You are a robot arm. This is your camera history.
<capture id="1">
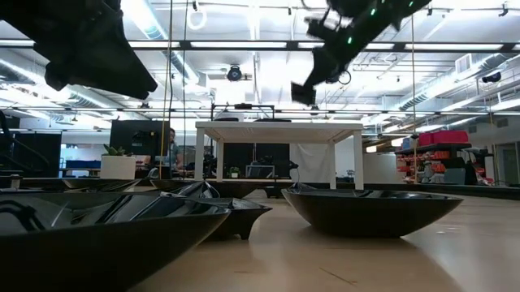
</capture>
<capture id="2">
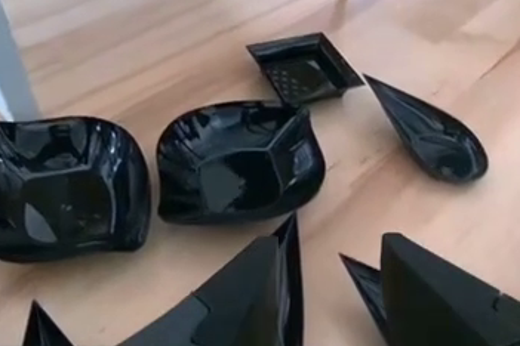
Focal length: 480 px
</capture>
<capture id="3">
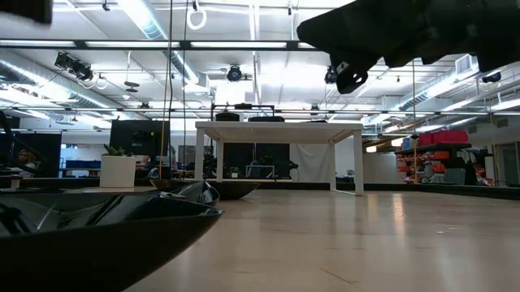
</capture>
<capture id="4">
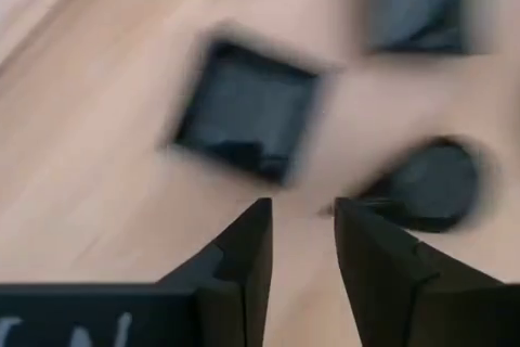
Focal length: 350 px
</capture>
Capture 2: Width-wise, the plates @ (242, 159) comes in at 0.090 meters.
